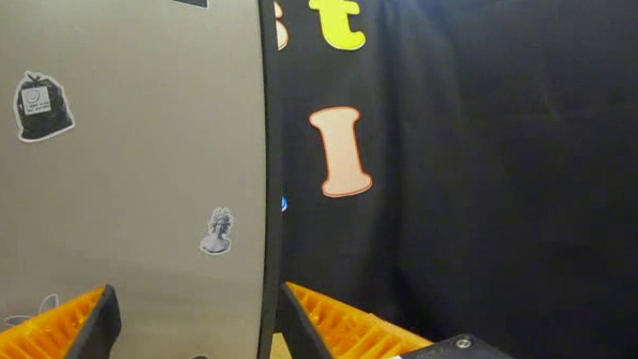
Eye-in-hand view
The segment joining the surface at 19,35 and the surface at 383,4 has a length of 147 centimeters.
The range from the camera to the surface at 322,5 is 119 centimeters.
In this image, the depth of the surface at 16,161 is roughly 14 centimeters.
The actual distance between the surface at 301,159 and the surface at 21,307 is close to 90 centimeters.
